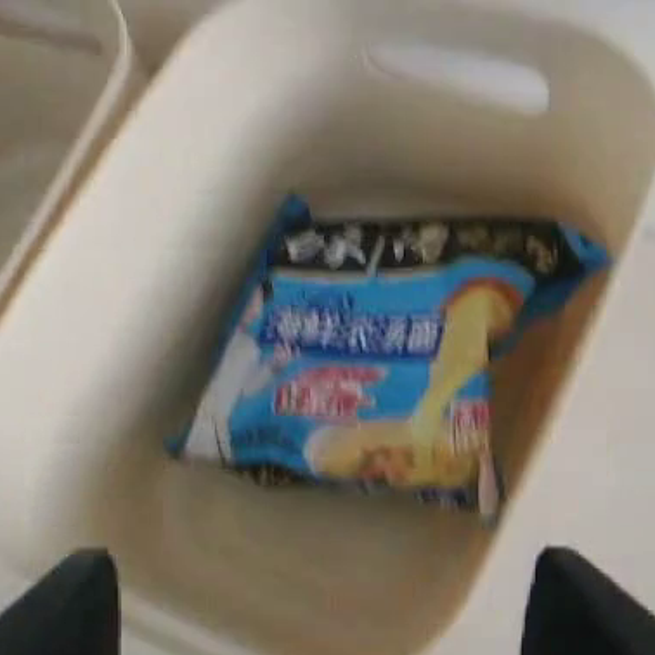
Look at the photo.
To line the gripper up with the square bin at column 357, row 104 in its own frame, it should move 1.7 cm right and 5.4 cm up.
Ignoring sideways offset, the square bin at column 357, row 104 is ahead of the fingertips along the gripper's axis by 28.1 cm.
